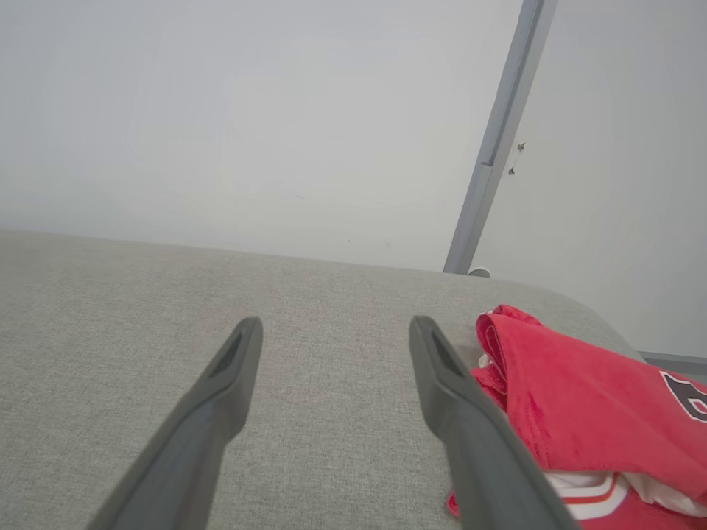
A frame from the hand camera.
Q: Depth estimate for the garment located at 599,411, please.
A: 21.7 cm
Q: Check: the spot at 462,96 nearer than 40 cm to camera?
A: nope
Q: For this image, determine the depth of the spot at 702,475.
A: 19.5 cm
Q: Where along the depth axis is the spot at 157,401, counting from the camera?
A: 22.4 cm
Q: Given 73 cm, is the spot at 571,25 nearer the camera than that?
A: yep
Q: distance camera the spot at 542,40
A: 52.4 cm
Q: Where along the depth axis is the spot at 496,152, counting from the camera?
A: 59.1 cm
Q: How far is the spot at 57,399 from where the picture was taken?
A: 21.2 cm
